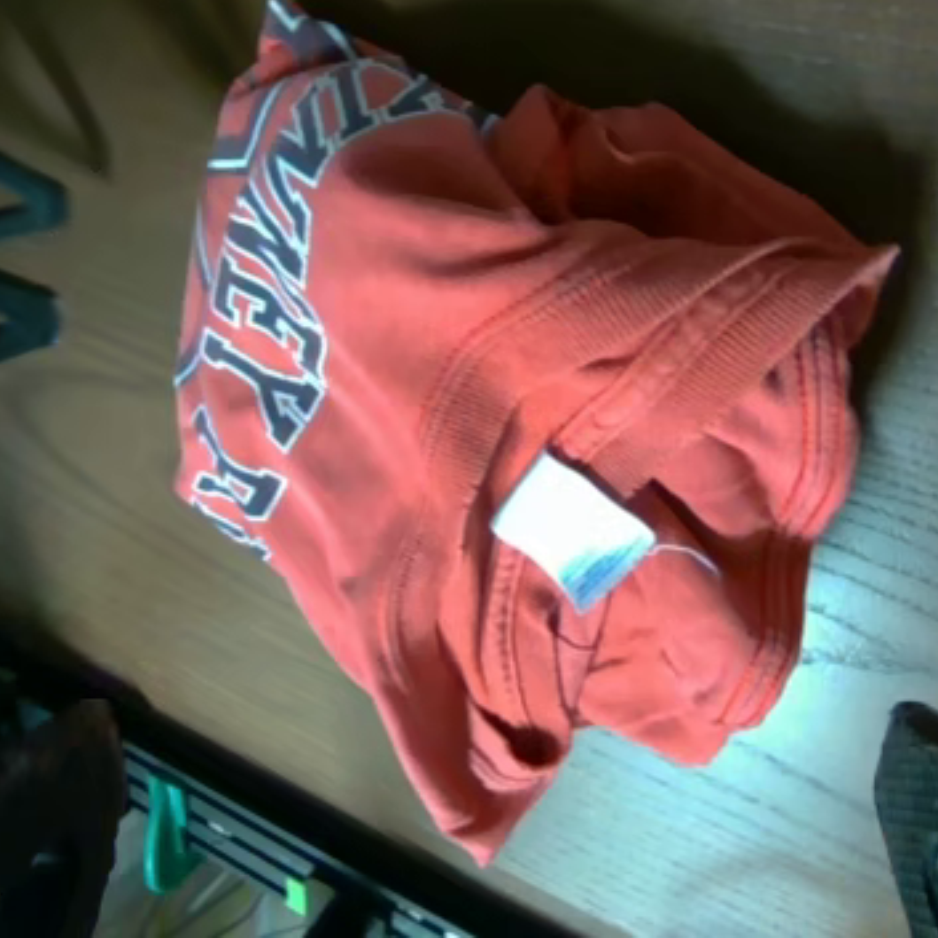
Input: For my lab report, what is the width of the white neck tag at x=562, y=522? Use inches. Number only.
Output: 1.4
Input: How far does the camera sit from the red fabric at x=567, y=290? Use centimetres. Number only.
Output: 18.5
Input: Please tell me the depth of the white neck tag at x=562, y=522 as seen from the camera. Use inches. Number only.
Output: 8.4
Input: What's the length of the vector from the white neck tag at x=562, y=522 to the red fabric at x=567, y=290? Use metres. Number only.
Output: 0.058
